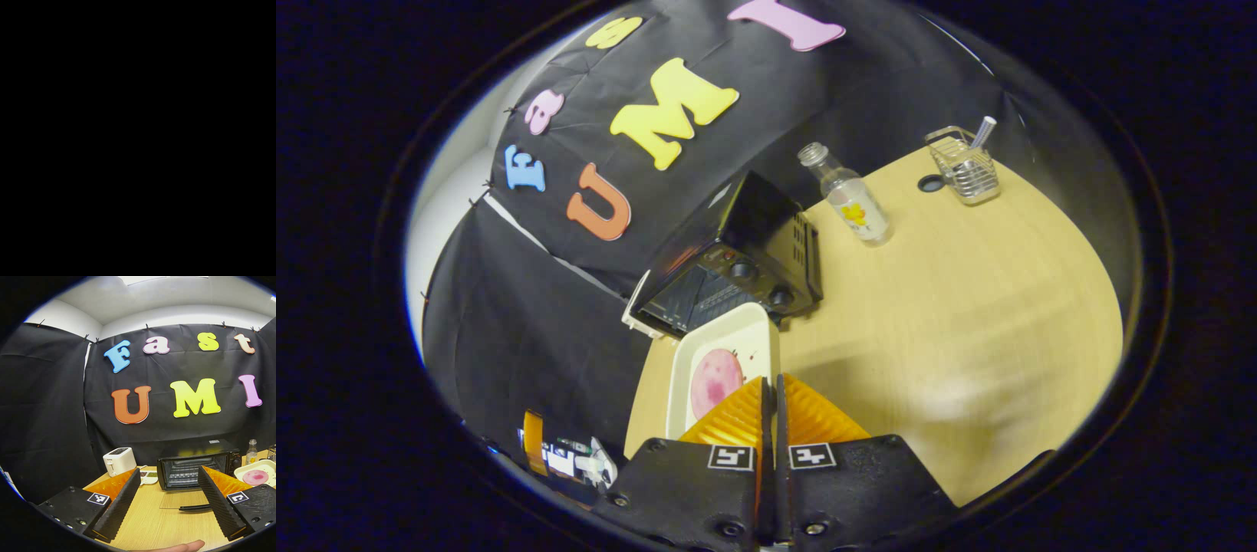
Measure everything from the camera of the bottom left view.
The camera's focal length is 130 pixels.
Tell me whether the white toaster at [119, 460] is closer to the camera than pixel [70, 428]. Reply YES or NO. YES
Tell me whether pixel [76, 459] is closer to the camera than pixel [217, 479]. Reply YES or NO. NO
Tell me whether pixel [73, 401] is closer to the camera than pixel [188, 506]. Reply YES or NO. NO
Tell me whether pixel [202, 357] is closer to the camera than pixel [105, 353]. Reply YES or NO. YES
